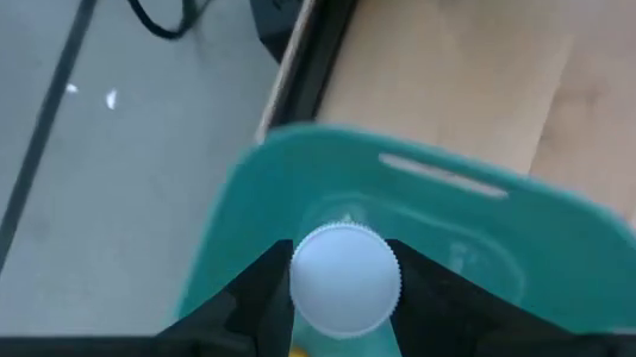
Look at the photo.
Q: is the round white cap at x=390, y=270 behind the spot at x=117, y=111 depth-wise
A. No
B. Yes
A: A
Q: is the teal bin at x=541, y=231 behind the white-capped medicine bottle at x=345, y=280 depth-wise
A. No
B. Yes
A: B
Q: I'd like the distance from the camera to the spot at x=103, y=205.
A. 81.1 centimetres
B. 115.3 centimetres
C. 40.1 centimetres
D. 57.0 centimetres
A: B
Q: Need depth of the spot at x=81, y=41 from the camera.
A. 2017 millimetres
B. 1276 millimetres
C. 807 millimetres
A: B
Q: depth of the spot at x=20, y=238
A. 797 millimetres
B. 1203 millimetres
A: B
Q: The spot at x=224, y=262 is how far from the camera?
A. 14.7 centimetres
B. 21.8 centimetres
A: A
